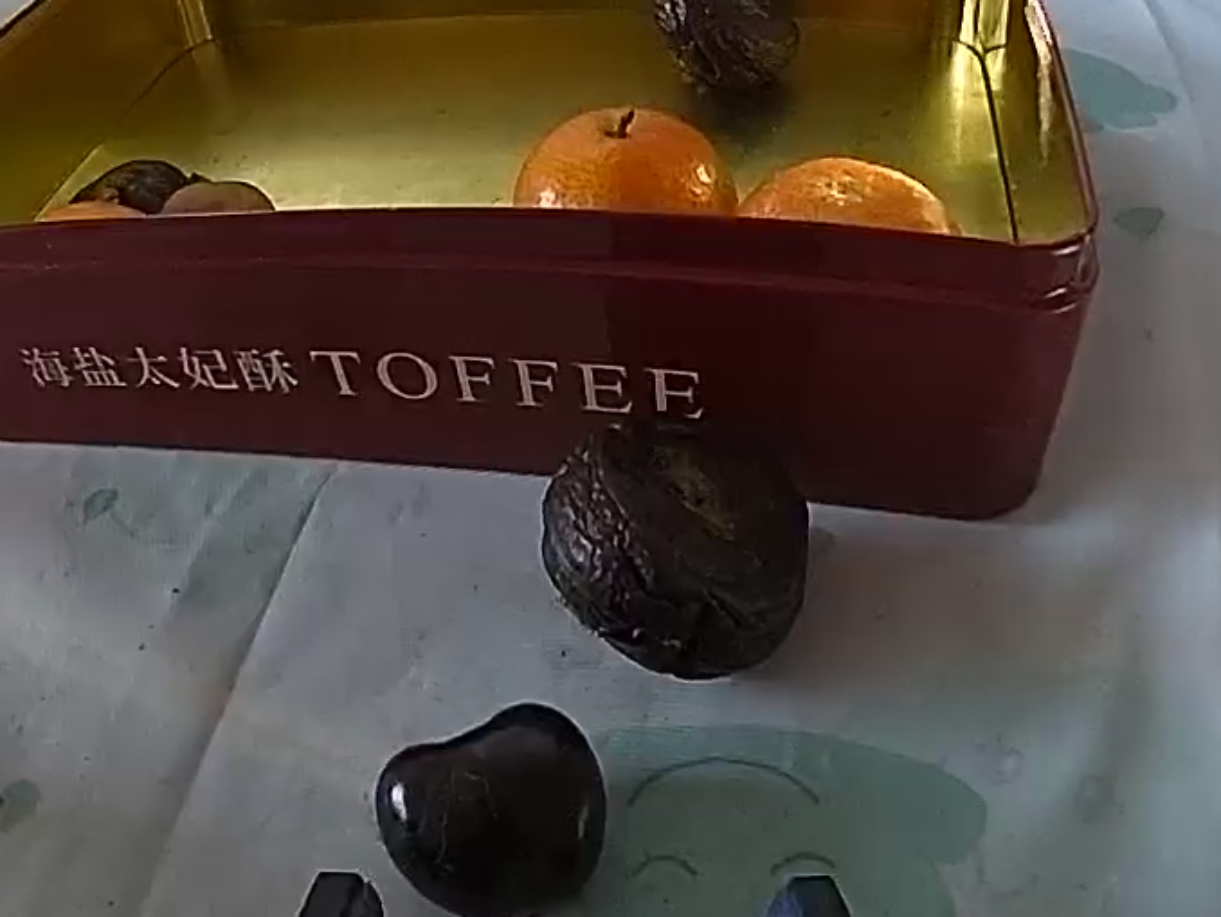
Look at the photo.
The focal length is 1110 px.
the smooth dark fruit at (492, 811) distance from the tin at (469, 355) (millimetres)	71
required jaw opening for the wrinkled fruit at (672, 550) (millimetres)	35
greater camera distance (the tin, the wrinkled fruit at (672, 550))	tin
